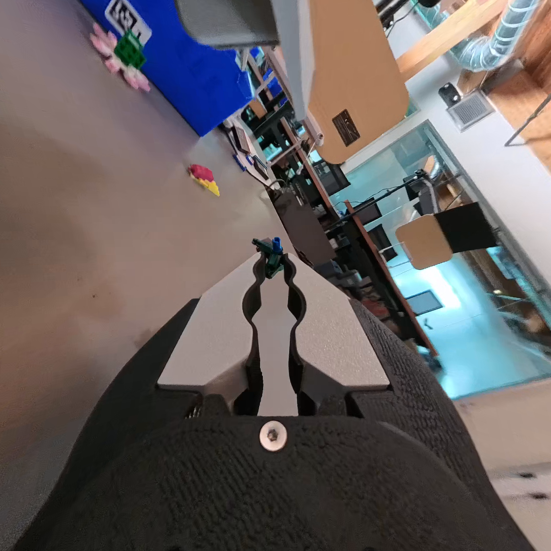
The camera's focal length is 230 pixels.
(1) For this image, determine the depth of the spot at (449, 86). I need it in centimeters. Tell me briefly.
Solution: Measured from the camera, the spot at (449, 86) is 316.0 centimeters away.
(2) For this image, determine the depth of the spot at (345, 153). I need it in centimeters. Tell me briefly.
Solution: Measured from the camera, the spot at (345, 153) is 55.5 centimeters away.
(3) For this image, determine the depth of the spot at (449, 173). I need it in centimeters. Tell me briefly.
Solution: Measured from the camera, the spot at (449, 173) is 345.5 centimeters away.
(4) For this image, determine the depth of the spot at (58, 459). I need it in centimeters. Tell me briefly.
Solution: Measured from the camera, the spot at (58, 459) is 9.1 centimeters away.
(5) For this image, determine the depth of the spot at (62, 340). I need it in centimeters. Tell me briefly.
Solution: Measured from the camera, the spot at (62, 340) is 10.9 centimeters away.
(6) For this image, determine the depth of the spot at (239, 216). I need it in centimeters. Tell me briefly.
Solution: Measured from the camera, the spot at (239, 216) is 35.4 centimeters away.
